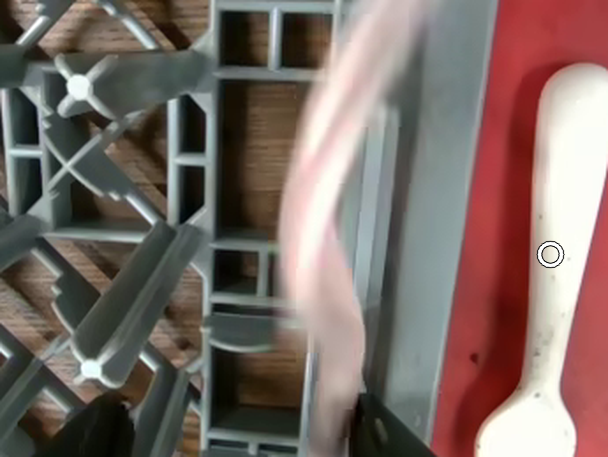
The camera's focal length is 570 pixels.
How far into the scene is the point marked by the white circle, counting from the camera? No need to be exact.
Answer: approx. 18 centimeters
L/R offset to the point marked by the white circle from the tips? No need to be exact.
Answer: 10 centimeters to the right
